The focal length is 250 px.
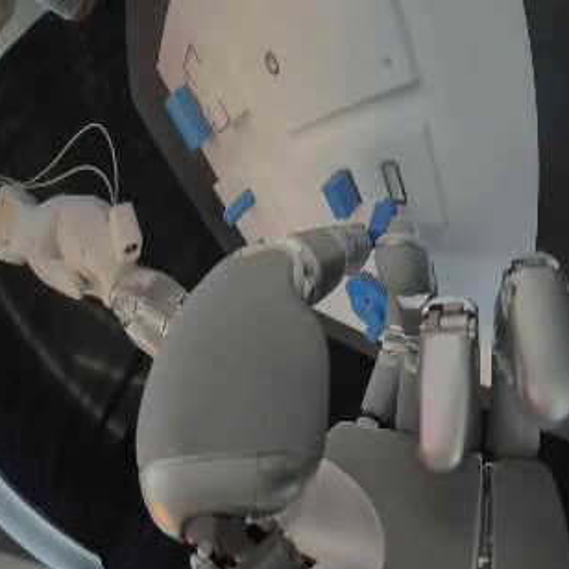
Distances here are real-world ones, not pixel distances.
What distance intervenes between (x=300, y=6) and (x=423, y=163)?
0.310 ft

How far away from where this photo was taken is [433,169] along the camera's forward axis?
0.11 meters

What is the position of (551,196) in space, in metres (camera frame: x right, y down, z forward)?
(0.116, -0.033, 0.067)

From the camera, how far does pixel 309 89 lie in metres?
0.13

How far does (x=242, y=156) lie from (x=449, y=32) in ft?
0.72

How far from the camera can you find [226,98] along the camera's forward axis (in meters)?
0.19

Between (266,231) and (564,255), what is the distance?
0.977 ft

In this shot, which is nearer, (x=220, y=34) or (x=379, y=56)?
(x=379, y=56)

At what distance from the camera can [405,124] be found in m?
0.10

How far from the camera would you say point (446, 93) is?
0.272ft

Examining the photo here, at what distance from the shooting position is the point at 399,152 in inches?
4.50

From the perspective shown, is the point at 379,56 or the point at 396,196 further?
the point at 396,196

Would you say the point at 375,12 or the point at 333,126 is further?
the point at 333,126

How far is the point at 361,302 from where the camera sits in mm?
240

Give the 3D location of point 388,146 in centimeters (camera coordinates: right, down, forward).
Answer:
(5.3, -5.9, 11.8)

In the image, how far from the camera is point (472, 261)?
0.404 ft

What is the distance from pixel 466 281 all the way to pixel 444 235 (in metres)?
0.03

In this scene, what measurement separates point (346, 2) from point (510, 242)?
129 millimetres

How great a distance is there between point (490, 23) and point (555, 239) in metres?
0.09

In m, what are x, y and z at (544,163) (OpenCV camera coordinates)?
(0.107, -0.043, 0.063)

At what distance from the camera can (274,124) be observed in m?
0.19
